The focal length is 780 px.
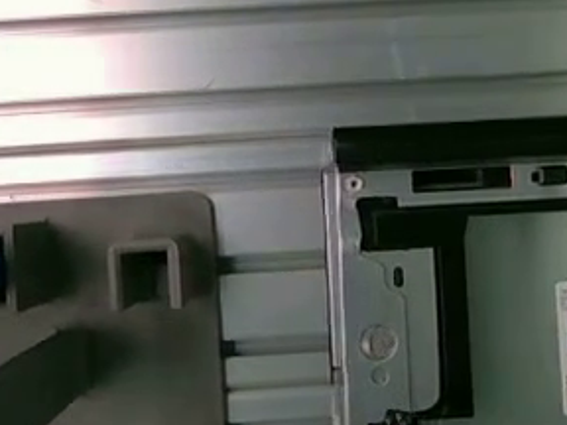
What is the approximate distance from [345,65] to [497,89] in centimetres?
7.4

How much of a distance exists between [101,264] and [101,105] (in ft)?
0.249

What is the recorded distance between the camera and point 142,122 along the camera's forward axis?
1.233ft

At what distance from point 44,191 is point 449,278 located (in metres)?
0.237

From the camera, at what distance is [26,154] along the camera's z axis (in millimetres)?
378

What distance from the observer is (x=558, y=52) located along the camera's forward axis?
0.367m

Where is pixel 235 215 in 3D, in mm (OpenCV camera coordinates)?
(-23, 1, 375)

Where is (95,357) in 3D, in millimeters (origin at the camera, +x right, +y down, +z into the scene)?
(-88, 67, 375)

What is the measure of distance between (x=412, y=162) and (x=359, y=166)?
1.4cm

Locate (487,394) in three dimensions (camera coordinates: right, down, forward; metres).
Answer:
(0.057, 0.050, 0.216)

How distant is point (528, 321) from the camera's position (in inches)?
8.48

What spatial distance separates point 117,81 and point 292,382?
166 mm

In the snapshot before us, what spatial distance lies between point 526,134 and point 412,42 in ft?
0.582

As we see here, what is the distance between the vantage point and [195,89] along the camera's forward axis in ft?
1.227

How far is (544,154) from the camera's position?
203 millimetres

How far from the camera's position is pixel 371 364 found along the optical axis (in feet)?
0.672

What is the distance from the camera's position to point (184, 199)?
0.371m

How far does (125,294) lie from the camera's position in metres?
0.338
